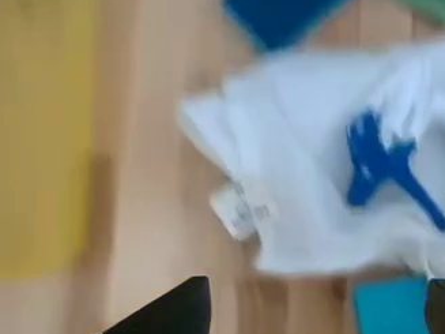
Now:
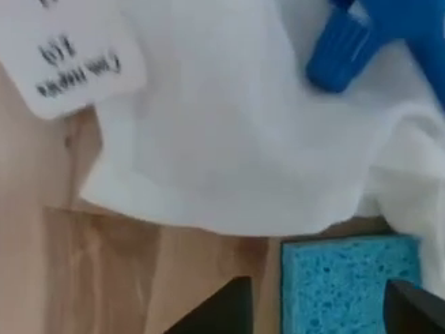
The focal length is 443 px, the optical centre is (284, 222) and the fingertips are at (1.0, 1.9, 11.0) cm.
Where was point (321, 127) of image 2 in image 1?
[357, 224]
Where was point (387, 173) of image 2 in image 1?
[397, 241]
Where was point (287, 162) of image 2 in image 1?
[342, 240]
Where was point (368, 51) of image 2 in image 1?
[372, 185]
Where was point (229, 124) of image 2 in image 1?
[315, 228]
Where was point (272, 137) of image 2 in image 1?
[333, 231]
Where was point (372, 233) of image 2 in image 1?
[402, 274]
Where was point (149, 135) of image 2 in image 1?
[282, 238]
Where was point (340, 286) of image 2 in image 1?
[389, 307]
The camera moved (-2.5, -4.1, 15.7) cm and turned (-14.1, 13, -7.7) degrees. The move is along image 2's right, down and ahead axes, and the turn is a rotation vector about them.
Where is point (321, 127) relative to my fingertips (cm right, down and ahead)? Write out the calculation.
Match in image 1: (357, 224)
Lens distortion: small
With the camera's turn undone = (357, 224) rotated by (14.1, -13, 7.7) degrees = (263, 117)
Disparity in x = 263 − 321 = -58 px
Pixels from centre = 263 − 284 = -21 px
Depth = (focal length × move right − pixels from centre × move ahead) ÷ disparity = (443 × (-2.5) − (-21) × 15.7) ÷ (-58) = (-1107.5 − (-329.7)) ÷ (-58) = -777.8 ÷ (-58) = 13.4 cm
Right of the camera = (x − centre x) × depth ÷ focal length = (321 − 284) × 13.4 ÷ 443 = 1.1 cm
Down from the camera = (y − centre y) × depth ÷ focal length = (127 − 222) × 13.4 ÷ 443 = -2.9 cm
From the fingertips = (right, down, depth) − fingertips = (1.1, -2.9, 13.4) − (1.0, 1.9, 11.0) = (0.1, -4.8, 2.4) cm
If I closed now, would that point be between the fingertips? no
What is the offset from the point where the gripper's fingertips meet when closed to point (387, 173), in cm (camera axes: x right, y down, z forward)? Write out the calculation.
Match in image 1: (397, 241)
Lens distortion: small
With the camera's turn undone = (397, 241) rotated by (14.1, -13, 7.7) degrees = (299, 140)
Disparity in x = 299 − 387 = -88 px
Pixels from centre = 299 − 284 = 15 px
Depth = (focal length × move right − pixels from centre × move ahead) ÷ disparity = (443 × (-2.5) − 15 × 15.7) ÷ (-88) = (-1107.5 − 235.5) ÷ (-88) = -1343 ÷ (-88) = 15.3 cm
Right of the camera = (x − centre x) × depth ÷ focal length = (387 − 284) × 15.3 ÷ 443 = 3.6 cm
Down from the camera = (y − centre y) × depth ÷ focal length = (173 − 222) × 15.3 ÷ 443 = -1.7 cm
From the fingertips = (right, down, depth) − fingertips = (3.6, -1.7, 15.3) − (1.0, 1.9, 11.0) = (2.6, -3.6, 4.3) cm
If I closed now, would that point be between the fingertips? no
